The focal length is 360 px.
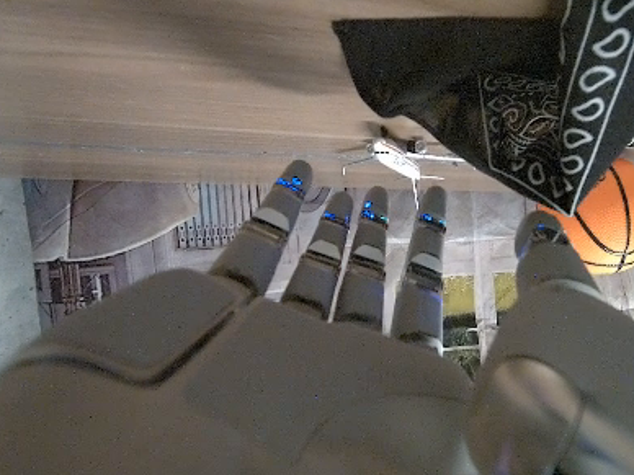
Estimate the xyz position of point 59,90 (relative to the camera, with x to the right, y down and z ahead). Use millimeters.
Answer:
(-139, -77, 246)

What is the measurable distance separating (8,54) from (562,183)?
250mm

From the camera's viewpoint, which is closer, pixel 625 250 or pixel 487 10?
pixel 487 10

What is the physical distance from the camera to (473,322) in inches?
25.13

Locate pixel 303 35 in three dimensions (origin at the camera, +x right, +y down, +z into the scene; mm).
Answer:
(-4, -76, 153)

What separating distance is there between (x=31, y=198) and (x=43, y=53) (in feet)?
1.86

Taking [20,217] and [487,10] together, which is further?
[20,217]

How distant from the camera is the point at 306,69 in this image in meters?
0.18

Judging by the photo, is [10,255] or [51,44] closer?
[51,44]

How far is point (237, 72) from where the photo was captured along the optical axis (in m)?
0.20

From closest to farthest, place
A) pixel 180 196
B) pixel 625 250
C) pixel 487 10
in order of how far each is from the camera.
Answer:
pixel 487 10 → pixel 625 250 → pixel 180 196

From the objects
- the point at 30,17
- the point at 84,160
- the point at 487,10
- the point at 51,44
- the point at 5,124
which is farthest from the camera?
the point at 84,160

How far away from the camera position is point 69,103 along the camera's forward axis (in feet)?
0.89

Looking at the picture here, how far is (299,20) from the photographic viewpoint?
142mm

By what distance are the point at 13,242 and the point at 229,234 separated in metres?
0.31

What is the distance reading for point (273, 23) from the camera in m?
0.15

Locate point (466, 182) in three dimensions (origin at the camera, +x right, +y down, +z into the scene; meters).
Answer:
(0.231, -0.080, 0.523)

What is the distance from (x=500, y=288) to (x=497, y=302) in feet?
0.09

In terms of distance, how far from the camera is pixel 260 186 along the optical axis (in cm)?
66.9

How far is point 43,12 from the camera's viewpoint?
0.525 ft

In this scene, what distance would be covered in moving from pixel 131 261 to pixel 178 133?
0.40 m

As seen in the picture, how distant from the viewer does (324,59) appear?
0.566 feet

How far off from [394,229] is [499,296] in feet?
0.77
